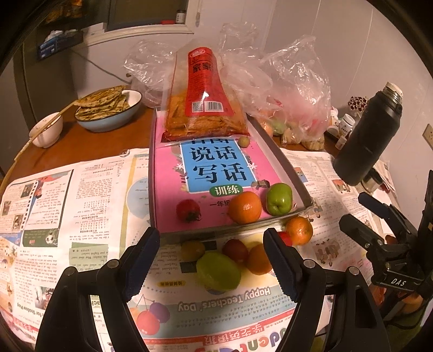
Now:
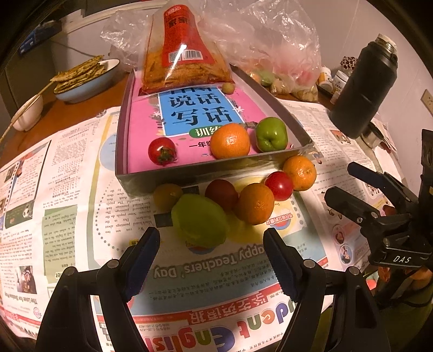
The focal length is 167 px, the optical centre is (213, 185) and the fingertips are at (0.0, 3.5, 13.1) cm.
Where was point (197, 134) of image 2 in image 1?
[216, 193]
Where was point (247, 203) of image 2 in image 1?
[255, 258]
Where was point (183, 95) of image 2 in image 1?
[203, 146]
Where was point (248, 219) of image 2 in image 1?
[254, 270]
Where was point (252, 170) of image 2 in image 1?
[260, 229]
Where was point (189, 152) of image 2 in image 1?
[210, 212]
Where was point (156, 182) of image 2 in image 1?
[183, 238]
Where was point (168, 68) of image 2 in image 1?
[191, 118]
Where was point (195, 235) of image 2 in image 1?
[212, 281]
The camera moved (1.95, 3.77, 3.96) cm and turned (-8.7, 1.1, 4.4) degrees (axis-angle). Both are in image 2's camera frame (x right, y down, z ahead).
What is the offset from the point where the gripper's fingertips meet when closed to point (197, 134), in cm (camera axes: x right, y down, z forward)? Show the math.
In image 1: (216, 193)
Lens distortion: too large to triangulate
Depth by eye ≈ 20.2 cm
Right of the camera ≈ -2.0 cm
Down from the camera ≈ -6.4 cm
From the fingertips = (right, down, depth) − fingertips = (-2.0, -6.4, 20.2) − (0.0, 3.5, 13.1) = (-2.0, -9.9, 7.1) cm
Between the fingers? no
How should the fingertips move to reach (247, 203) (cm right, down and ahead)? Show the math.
In image 1: (255, 258)
Lens distortion: too large to triangulate
Depth by eye ≈ 13.7 cm
Right of the camera = (x − centre x) × depth ÷ focal length = (247 − 213) × 13.7 ÷ 167 = 2.8 cm
Down from the camera = (y − centre y) × depth ÷ focal length = (203 − 185) × 13.7 ÷ 167 = 1.5 cm
From the fingertips = (right, down, depth) − fingertips = (2.8, 1.5, 13.7) − (0.0, 3.5, 13.1) = (2.8, -2.0, 0.6) cm
Between the fingers? maybe
